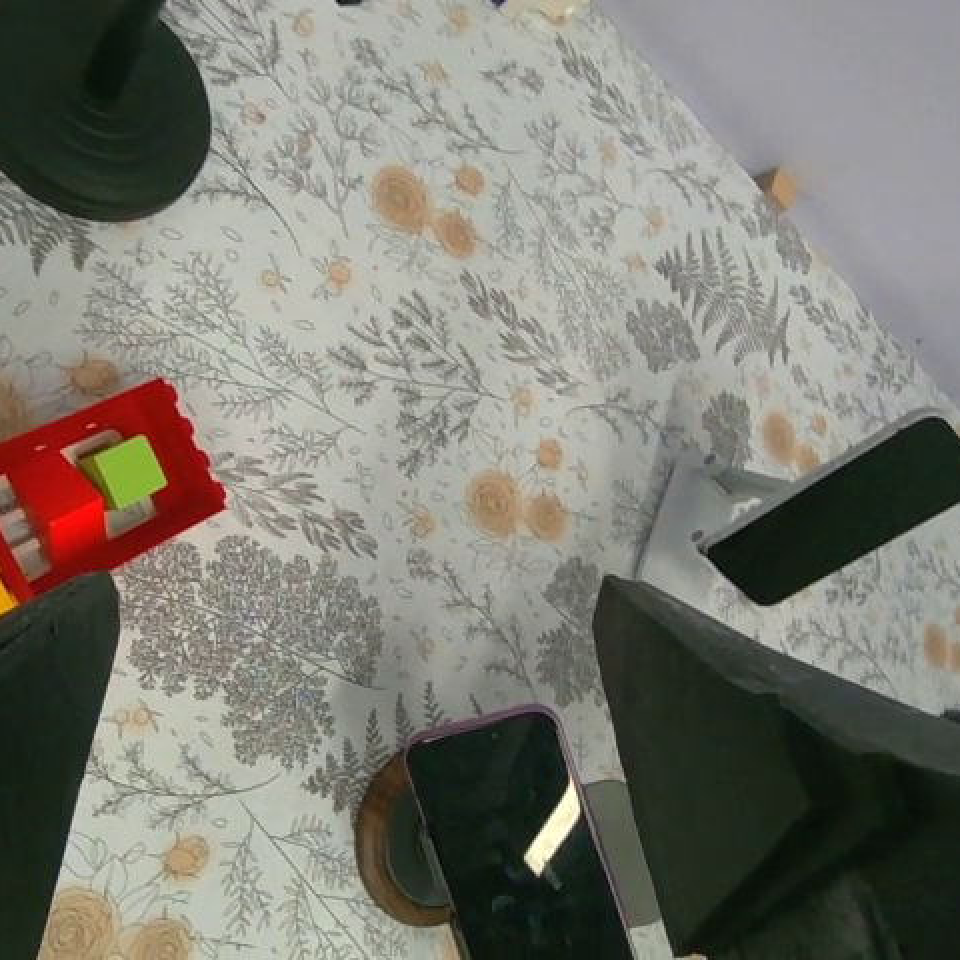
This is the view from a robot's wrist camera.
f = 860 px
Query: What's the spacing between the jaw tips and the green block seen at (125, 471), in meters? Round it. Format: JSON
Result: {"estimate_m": 0.24}
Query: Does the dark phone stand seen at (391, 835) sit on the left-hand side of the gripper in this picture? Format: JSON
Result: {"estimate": false}
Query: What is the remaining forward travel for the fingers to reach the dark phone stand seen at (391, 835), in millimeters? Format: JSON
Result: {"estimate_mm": 61}
